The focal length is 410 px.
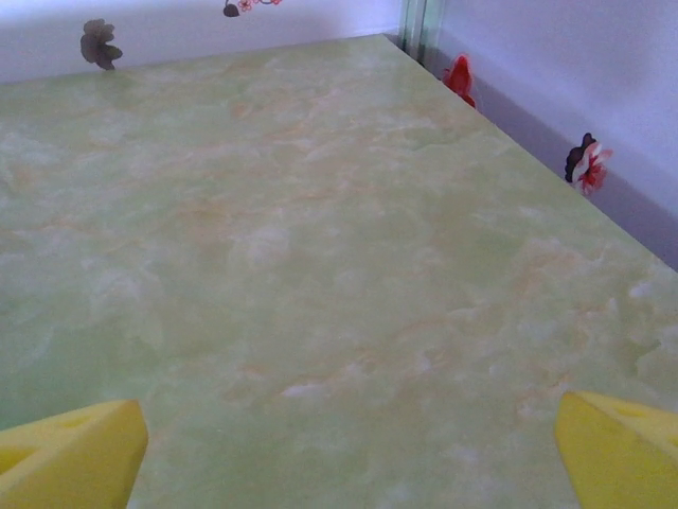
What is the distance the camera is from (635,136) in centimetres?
27.7

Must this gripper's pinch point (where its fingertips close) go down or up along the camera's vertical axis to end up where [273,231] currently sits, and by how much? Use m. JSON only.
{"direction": "up", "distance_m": 0.050}

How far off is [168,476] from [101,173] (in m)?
0.207

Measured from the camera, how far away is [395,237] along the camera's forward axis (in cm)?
23.5

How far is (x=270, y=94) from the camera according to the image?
1.158 ft

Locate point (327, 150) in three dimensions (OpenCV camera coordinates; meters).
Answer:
(-0.010, -0.075, 0.296)

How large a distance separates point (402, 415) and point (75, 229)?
0.206 metres

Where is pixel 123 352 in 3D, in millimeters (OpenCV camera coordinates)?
(-97, 43, 181)

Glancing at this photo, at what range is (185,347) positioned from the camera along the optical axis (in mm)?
184

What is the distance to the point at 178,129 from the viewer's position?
1.022ft

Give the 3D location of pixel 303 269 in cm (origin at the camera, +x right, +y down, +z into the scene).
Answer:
(-2.0, 0.8, 21.7)

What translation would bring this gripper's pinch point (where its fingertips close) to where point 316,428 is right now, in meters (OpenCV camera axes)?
(-0.012, 0.031, 0.067)

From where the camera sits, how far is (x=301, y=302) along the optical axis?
202 mm

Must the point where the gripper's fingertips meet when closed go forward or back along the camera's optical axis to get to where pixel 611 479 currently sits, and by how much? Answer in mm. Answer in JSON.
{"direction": "back", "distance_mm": 17}

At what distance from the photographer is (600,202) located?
12.21 inches

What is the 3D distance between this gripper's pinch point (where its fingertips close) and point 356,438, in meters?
0.074

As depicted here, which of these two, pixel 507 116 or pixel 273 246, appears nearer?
pixel 273 246

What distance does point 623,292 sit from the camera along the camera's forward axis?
0.210 m

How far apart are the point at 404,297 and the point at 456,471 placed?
0.081m

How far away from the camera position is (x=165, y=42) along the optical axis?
38.7 centimetres

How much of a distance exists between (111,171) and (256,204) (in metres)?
0.107

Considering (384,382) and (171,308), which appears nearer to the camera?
(384,382)

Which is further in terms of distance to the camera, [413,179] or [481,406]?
[413,179]

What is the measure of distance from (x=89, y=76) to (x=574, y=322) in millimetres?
432

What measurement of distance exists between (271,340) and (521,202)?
178 millimetres

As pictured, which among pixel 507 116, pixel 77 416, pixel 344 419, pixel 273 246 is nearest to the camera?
pixel 77 416

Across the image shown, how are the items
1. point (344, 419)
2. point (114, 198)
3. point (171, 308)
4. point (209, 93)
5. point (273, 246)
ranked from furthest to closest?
point (209, 93) > point (114, 198) > point (273, 246) > point (171, 308) > point (344, 419)
